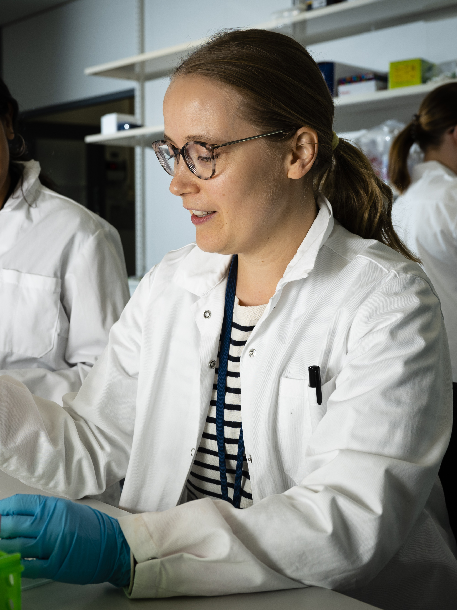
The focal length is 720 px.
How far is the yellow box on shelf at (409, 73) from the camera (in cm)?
293.2
